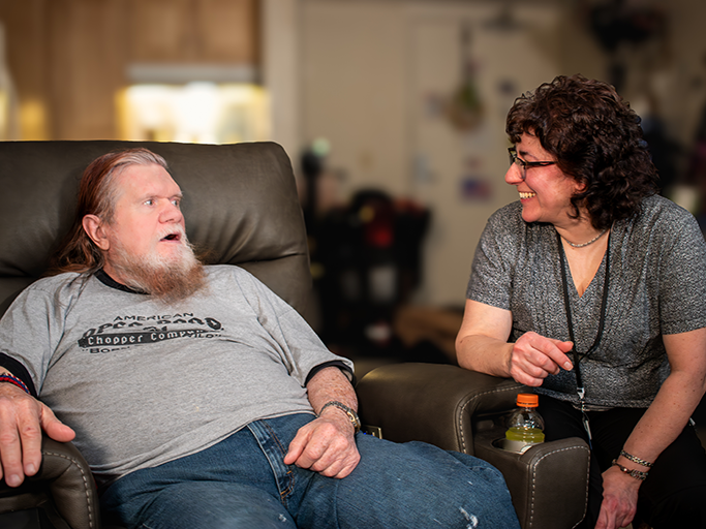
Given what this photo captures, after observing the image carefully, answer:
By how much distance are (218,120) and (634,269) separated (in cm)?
365

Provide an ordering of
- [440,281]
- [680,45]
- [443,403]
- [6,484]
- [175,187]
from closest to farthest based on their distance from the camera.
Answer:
[6,484]
[443,403]
[175,187]
[680,45]
[440,281]

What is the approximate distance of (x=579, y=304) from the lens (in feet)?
4.46

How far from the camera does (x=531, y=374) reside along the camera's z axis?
123 centimetres

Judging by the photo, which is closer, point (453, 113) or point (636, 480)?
point (636, 480)

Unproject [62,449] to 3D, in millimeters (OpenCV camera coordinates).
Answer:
(-436, 279, 960)

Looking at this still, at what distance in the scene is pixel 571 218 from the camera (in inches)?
54.2

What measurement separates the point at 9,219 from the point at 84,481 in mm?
743

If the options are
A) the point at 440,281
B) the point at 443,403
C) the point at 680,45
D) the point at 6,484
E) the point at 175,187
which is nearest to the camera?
the point at 6,484

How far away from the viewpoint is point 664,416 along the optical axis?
123 cm

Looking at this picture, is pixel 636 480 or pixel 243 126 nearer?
pixel 636 480

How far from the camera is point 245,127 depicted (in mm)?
4477

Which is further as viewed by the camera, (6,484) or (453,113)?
(453,113)

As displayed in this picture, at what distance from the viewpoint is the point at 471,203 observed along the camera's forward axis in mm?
4449

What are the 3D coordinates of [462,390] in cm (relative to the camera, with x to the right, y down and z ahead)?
(22, 25, 124)

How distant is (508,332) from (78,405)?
915 millimetres

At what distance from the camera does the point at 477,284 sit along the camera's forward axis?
146cm

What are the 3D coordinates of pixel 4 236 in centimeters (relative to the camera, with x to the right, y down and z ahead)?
(-78, -6, 143)

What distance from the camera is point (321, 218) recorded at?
424 cm

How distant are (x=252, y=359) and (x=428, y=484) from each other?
45 cm

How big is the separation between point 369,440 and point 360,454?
5 cm

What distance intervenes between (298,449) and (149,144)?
2.93ft

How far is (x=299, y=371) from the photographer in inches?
54.8
